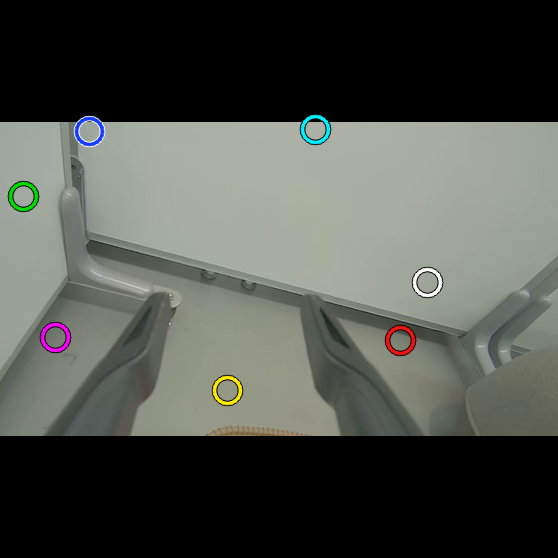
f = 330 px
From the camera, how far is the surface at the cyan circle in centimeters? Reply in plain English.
Depth: 53.1 centimetres.
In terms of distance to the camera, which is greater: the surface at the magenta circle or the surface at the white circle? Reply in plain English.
It's the surface at the white circle.
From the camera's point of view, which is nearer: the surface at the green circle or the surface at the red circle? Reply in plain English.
The surface at the green circle is in front.
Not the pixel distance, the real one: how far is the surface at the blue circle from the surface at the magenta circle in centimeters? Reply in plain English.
About 36.3 centimetres apart.
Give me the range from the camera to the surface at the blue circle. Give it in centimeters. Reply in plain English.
Somewhere near 49.9 centimetres.
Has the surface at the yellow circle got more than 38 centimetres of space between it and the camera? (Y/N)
Y
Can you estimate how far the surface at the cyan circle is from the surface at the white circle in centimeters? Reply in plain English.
I get 42.2 centimetres.
